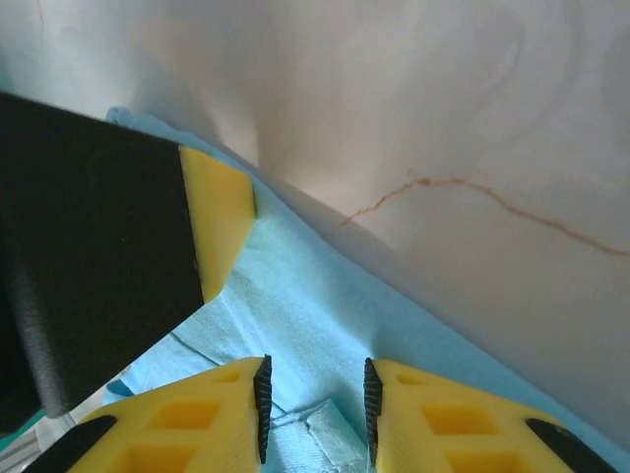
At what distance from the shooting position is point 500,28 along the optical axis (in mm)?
69

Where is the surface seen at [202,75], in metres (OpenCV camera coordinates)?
(-0.036, -0.053, 0.127)

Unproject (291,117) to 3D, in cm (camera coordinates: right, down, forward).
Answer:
(-0.6, -3.3, 10.6)

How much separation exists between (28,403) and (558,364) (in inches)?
4.04

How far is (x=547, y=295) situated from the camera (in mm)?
76

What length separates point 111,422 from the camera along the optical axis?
0.061 metres

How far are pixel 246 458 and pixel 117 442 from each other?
0.023 metres

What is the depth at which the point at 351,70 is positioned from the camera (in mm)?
91

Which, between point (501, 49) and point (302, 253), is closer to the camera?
point (501, 49)

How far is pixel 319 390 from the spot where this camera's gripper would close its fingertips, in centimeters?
2.7

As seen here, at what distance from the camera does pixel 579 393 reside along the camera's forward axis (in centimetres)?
7.7

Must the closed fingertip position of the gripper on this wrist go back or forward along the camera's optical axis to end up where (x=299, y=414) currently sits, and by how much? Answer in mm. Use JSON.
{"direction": "forward", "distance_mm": 26}

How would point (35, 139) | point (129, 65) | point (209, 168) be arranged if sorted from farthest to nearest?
point (129, 65) > point (209, 168) > point (35, 139)

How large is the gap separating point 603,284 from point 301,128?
0.077 m

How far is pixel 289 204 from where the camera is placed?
116mm

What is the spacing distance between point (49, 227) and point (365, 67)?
0.235 ft

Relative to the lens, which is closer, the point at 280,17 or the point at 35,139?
the point at 35,139

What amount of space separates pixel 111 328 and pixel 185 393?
19 millimetres

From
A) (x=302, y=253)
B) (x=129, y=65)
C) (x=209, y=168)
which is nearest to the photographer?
(x=209, y=168)

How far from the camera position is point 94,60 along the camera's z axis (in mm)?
172

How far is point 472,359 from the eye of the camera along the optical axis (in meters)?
0.089

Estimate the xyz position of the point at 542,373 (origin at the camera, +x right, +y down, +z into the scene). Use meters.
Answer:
(0.048, 0.029, 0.080)

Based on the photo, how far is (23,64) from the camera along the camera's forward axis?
9.14 inches

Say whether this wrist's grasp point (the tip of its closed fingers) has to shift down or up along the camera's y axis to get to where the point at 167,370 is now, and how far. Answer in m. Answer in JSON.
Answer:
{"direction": "down", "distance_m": 0.026}

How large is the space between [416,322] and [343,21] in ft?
0.244

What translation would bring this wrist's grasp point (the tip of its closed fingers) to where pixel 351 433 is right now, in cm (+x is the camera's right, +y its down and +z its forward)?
(0.9, 2.1, 1.2)

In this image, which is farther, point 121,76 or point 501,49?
point 121,76
